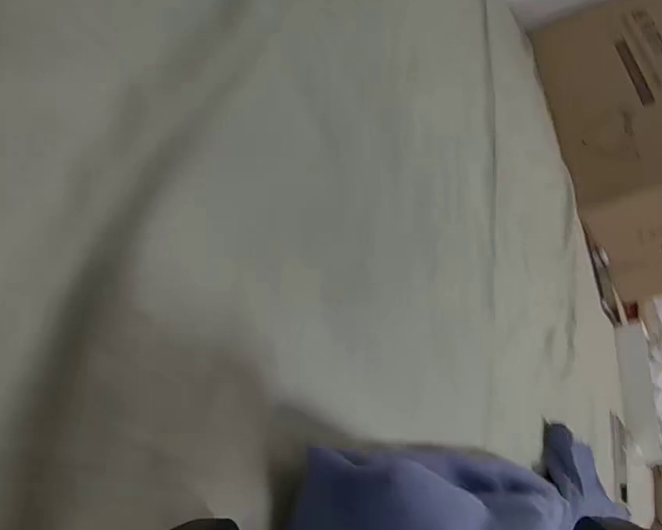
Could you check if the spot at x=209, y=281 is closer to the camera than 2 in? -> no
Estimate the camera's range to the spot at x=241, y=323. -> 5.4 in
From this vantage point, how far off is the spot at x=535, y=137? -> 23.0 in
The spot at x=496, y=308 vs the spot at x=44, y=206: how much deeper into the scene is the first? -> 7.5 in
